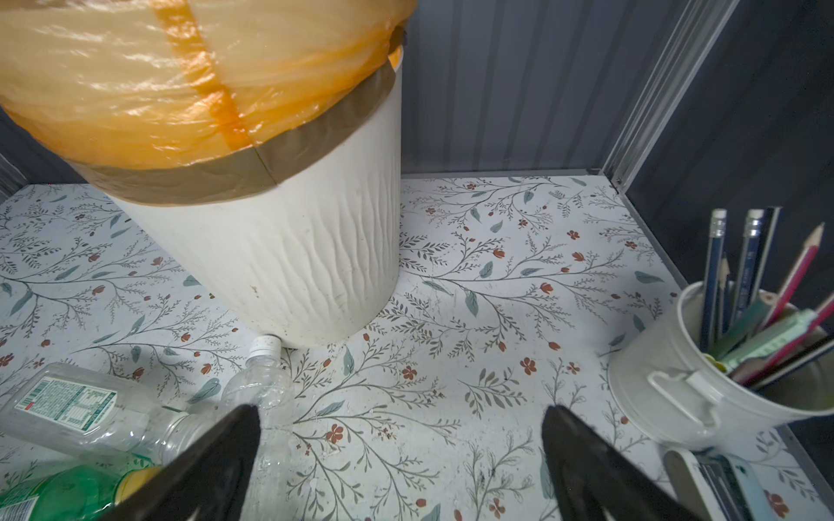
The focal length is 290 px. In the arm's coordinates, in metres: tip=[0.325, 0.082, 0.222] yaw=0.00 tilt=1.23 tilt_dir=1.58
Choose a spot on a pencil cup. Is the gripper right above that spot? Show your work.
Pencil cup: at (686, 388)
Going straight down, the gripper lands at: (410, 502)
Offset right in the image ≈ 0.204 m
Offset up in the image ≈ 0.049 m
Image right, in the arm's axes = (cos(yaw), sin(yaw)) = (cos(0.00), sin(0.00)) = (1.000, 0.000)
Image up, in the arm's axes = (-sin(yaw), cos(yaw)) = (0.000, 1.000)
Move = offset right · image right + offset up · image up = 0.204 · (1.000, 0.000) + 0.049 · (0.000, 1.000) = (0.204, 0.049) m
New position = tip + move = (0.325, 0.082) + (0.204, 0.049) = (0.529, 0.131) m
Length of the move = √(0.204² + 0.049²) = 0.210 m
Lined up (within 0.02 m)? 0.210 ≥ 0.02, so no
